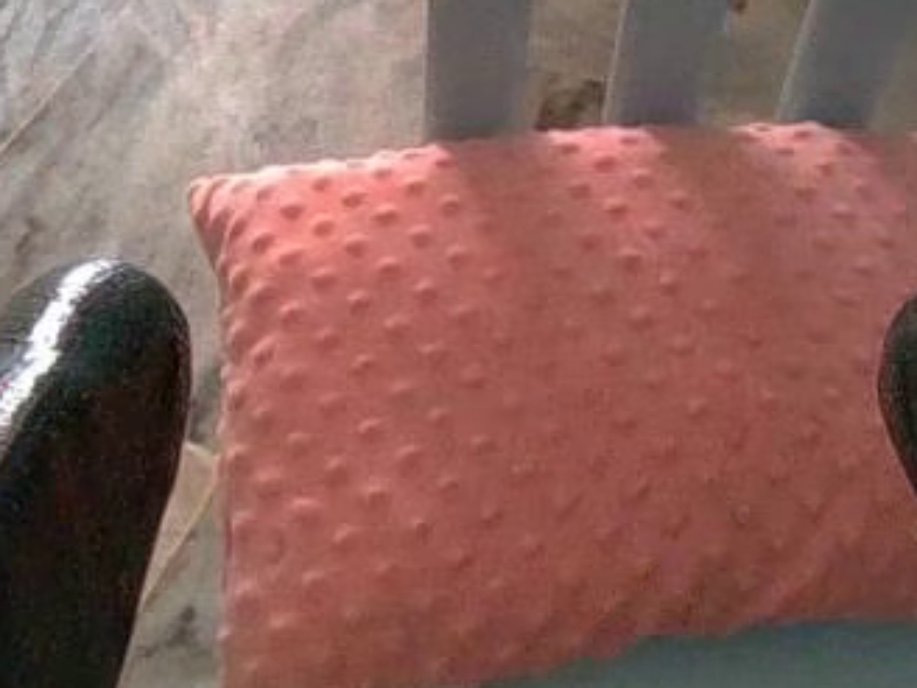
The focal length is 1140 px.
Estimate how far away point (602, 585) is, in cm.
43.2
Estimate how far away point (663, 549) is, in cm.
43.5
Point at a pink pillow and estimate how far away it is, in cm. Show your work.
Location: (549, 406)
Endpoints: (627, 129), (699, 633)
Size in the image = sqrt((699 - 627)**2 + (633 - 129)**2) = 509 px
Real size ~ 22.0 cm
Distance = focal length * real size / size in the image = 1140 * 22.0 / 509 = 49.3 cm
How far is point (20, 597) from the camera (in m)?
0.07
